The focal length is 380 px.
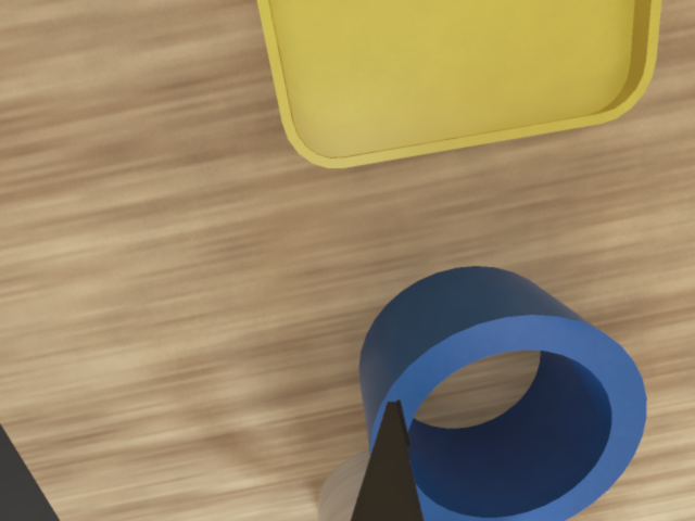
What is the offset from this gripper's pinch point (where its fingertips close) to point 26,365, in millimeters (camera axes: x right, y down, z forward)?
(-200, 6, 67)

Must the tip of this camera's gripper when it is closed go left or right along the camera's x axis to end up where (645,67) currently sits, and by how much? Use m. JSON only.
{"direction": "right", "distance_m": 0.051}

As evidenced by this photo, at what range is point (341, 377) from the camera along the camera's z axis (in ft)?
0.593

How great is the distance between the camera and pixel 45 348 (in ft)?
0.550

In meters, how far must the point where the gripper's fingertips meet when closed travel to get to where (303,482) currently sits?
0.147

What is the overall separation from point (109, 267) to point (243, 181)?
0.224 feet

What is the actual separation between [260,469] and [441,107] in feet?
0.632

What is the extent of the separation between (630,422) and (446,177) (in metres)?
0.113

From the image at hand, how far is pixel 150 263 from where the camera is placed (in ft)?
0.518

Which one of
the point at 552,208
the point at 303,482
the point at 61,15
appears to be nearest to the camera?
the point at 61,15

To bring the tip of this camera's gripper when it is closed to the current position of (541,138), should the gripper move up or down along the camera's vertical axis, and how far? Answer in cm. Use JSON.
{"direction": "up", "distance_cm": 9.0}

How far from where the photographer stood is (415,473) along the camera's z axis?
0.148 m

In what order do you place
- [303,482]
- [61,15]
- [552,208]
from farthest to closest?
[303,482]
[552,208]
[61,15]

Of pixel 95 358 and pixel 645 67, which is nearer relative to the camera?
pixel 645 67

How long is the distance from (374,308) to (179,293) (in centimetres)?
8.5

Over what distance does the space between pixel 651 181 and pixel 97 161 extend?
225mm

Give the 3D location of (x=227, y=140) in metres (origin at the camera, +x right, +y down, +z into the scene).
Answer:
(-0.046, -0.046, 0.144)

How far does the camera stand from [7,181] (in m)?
0.145

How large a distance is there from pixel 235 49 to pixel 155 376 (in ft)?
0.473

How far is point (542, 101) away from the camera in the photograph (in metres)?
0.143

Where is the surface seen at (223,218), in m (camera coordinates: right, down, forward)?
(-0.051, -0.017, 0.154)

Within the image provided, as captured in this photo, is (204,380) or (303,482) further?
(303,482)

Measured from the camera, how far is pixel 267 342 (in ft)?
0.567

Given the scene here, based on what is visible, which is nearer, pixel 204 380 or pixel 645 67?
pixel 645 67

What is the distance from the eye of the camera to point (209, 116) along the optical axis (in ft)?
0.464

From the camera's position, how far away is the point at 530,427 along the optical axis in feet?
0.580

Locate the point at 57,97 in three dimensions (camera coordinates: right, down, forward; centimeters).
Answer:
(-10.5, -5.9, 13.7)
